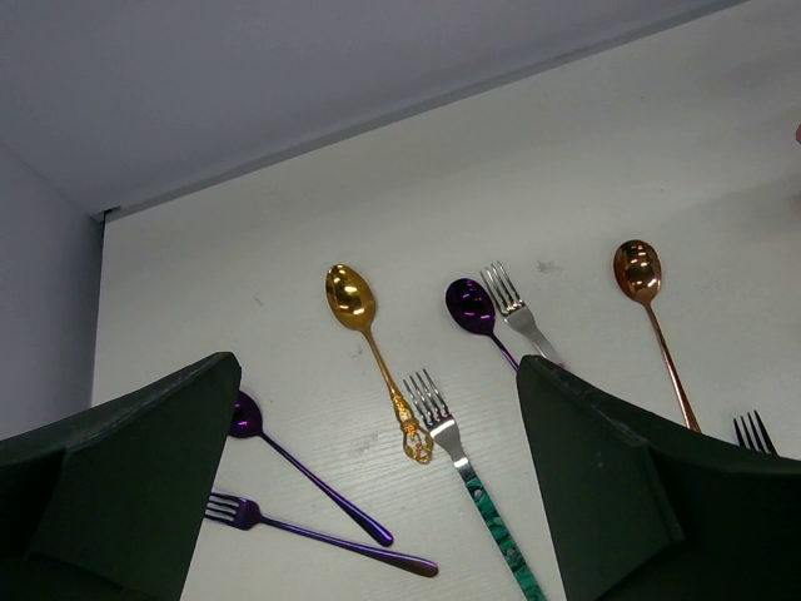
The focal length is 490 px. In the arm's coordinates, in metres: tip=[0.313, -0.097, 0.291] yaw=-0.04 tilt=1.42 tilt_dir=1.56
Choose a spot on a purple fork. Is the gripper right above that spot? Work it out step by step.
Purple fork: pixel (314, 534)
Spot straight below the gripper: (459, 505)
Error right in the image ≈ -0.116 m
Error up in the image ≈ -0.019 m
Image right, in the arm's axes = (cos(yaw), sin(yaw)) = (cos(-0.04), sin(-0.04)) = (0.999, -0.040)
Image up, in the arm's axes = (-sin(yaw), cos(yaw)) = (0.040, 0.999)
Move = error right * image right + error up * image up = -0.116 * (0.999, -0.040) + (-0.019) * (0.040, 0.999) = (-0.117, -0.014) m
Goal = tip + move = (0.313, -0.097) + (-0.117, -0.014) = (0.196, -0.111) m
Length of the move = sqrt((-0.117)^2 + (-0.014)^2) = 0.118 m
Lined up (within 0.02 m)? 0.118 >= 0.02, so no
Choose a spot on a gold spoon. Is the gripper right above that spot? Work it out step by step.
Gold spoon: pixel (352, 298)
Spot straight below the gripper: (459, 505)
Error right in the image ≈ -0.086 m
Error up in the image ≈ 0.182 m
Image right, in the arm's axes = (cos(yaw), sin(yaw)) = (cos(-0.04), sin(-0.04)) = (0.999, -0.040)
Image up, in the arm's axes = (-sin(yaw), cos(yaw)) = (0.040, 0.999)
Move = error right * image right + error up * image up = -0.086 * (0.999, -0.040) + 0.182 * (0.040, 0.999) = (-0.079, 0.185) m
Goal = tip + move = (0.313, -0.097) + (-0.079, 0.185) = (0.234, 0.088) m
Length of the move = sqrt((-0.079)^2 + 0.185^2) = 0.201 m
Lined up (within 0.02 m)? 0.201 >= 0.02, so no
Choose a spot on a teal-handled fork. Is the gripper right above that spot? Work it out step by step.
Teal-handled fork: pixel (441, 420)
Spot straight below the gripper: (459, 505)
Error right in the image ≈ -0.011 m
Error up in the image ≈ 0.069 m
Image right, in the arm's axes = (cos(yaw), sin(yaw)) = (cos(-0.04), sin(-0.04)) = (0.999, -0.040)
Image up, in the arm's axes = (-sin(yaw), cos(yaw)) = (0.040, 0.999)
Move = error right * image right + error up * image up = -0.011 * (0.999, -0.040) + 0.069 * (0.040, 0.999) = (-0.008, 0.069) m
Goal = tip + move = (0.313, -0.097) + (-0.008, 0.069) = (0.305, -0.028) m
Length of the move = sqrt((-0.008)^2 + 0.069^2) = 0.069 m
Lined up (within 0.02 m)? 0.069 >= 0.02, so no
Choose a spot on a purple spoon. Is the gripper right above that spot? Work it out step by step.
Purple spoon: pixel (473, 307)
Spot straight below the gripper: (459, 505)
Error right in the image ≈ 0.026 m
Error up in the image ≈ 0.162 m
Image right, in the arm's axes = (cos(yaw), sin(yaw)) = (cos(-0.04), sin(-0.04)) = (0.999, -0.040)
Image up, in the arm's axes = (-sin(yaw), cos(yaw)) = (0.040, 0.999)
Move = error right * image right + error up * image up = 0.026 * (0.999, -0.040) + 0.162 * (0.040, 0.999) = (0.032, 0.161) m
Goal = tip + move = (0.313, -0.097) + (0.032, 0.161) = (0.345, 0.064) m
Length of the move = sqrt(0.032^2 + 0.161^2) = 0.164 m
Lined up (within 0.02 m)? 0.164 >= 0.02, so no
